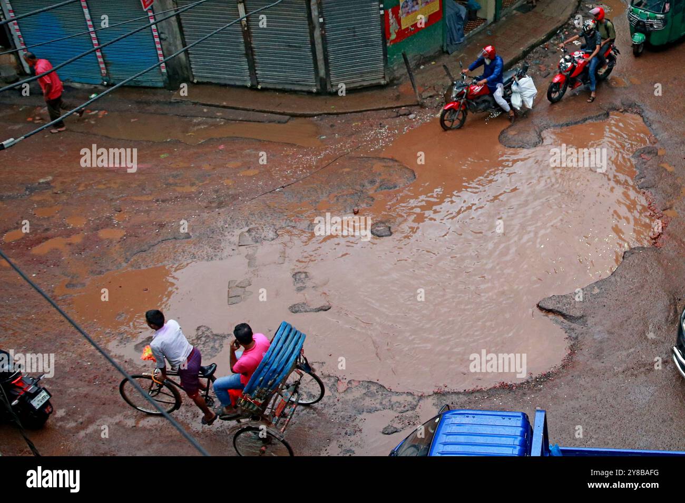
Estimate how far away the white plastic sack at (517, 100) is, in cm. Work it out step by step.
Endpoints: (515, 90), (517, 110)
Real size ~ 36.1 cm
Apparent size = sqrt((517 - 515)**2 + (110 - 90)**2) = 20 px
Focal length ~ 640 px
Depth = focal length * real size / apparent size = 640 * 36.1 / 20 = 1155.2 cm
